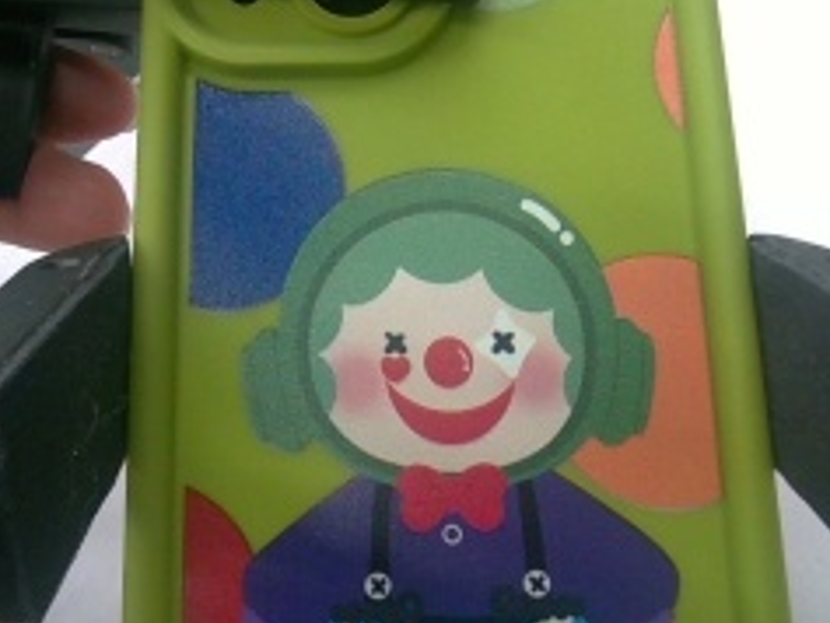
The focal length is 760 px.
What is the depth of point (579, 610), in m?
0.077
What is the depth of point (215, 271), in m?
0.087
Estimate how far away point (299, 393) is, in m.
0.083
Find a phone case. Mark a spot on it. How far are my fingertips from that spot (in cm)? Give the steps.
Where the fingertips would meet: pixel (440, 341), depth ≈ 11.2 cm
Phone case: pixel (457, 519), depth ≈ 7.9 cm
Ahead = object depth - fingertip depth = 7.9 - 11.2 = -3.3 cm
Right of the fingertips ≈ -0.1 cm
Down from the fingertips ≈ 1.7 cm
Total distance = √(ahead² + right² + down²) = √((-3.3)² + (-0.1)² + 1.7²) = 3.7 cm
